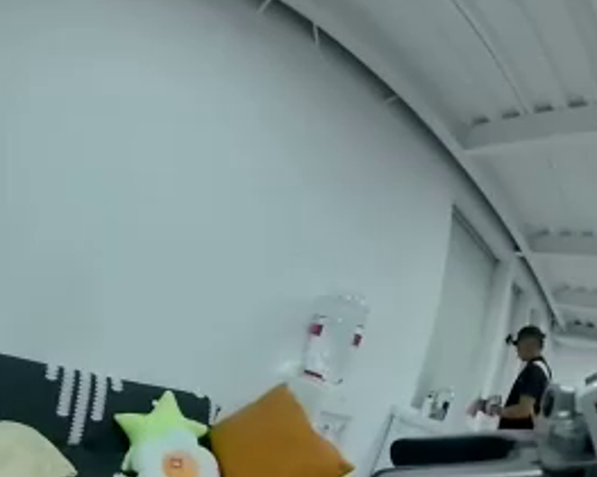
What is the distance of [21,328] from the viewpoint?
89.4cm

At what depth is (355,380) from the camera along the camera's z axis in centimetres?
201.6

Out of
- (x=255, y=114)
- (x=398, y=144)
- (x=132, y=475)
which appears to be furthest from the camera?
(x=398, y=144)

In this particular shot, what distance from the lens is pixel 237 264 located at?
5.048 ft

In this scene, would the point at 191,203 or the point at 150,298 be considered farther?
the point at 191,203

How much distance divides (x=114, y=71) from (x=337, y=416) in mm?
1793

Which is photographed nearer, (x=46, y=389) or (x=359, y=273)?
(x=46, y=389)

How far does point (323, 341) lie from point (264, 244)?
1.759 feet

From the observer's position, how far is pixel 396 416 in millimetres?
2267

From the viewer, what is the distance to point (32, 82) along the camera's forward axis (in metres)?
1.049

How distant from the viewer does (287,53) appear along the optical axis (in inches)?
75.90

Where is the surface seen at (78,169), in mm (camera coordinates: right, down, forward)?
(-769, -306, 1125)

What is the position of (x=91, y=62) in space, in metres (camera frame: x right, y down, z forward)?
(-0.731, -0.764, 1.217)

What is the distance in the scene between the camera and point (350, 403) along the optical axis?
5.276 ft

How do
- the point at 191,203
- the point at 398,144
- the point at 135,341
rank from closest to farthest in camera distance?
the point at 135,341
the point at 191,203
the point at 398,144

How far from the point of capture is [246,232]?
1589 mm

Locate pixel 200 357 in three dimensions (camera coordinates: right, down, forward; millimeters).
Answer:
(-392, 499, 1371)

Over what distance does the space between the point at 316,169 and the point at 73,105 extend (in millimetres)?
1197

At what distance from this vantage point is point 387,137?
2403 millimetres

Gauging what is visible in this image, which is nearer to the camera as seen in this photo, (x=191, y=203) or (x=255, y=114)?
(x=191, y=203)

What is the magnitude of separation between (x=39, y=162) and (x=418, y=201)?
2296 millimetres

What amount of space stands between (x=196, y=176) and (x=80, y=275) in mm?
644

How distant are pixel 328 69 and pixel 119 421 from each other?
7.007 feet
